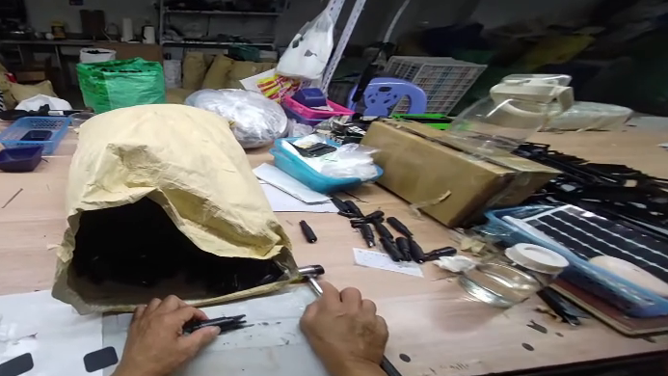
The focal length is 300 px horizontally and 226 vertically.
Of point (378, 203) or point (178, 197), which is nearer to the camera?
point (178, 197)

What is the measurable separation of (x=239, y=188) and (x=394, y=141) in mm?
563

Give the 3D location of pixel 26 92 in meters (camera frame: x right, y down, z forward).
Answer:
(-2.571, -1.207, 1.849)

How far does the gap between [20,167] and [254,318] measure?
762mm

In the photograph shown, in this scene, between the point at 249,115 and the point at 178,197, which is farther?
the point at 249,115

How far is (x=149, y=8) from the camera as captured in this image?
125.71 inches

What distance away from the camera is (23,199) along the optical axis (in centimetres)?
46.7

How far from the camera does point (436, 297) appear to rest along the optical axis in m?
0.645

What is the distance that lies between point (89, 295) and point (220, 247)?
0.734 feet

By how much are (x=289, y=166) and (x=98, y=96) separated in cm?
90.2

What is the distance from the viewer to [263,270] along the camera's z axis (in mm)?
505

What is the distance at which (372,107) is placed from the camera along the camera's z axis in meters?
2.013

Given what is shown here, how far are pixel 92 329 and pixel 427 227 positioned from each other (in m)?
0.729

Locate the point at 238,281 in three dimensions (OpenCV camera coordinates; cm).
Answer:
(-13.4, 19.8, 47.4)

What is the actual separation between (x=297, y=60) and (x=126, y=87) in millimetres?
694

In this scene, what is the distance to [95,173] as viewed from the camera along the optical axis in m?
0.258

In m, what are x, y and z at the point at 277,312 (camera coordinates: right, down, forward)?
(-0.075, 0.248, 0.472)

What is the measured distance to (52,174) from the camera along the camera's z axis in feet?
1.919

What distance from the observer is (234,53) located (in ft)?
12.039

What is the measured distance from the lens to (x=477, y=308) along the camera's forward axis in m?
0.657
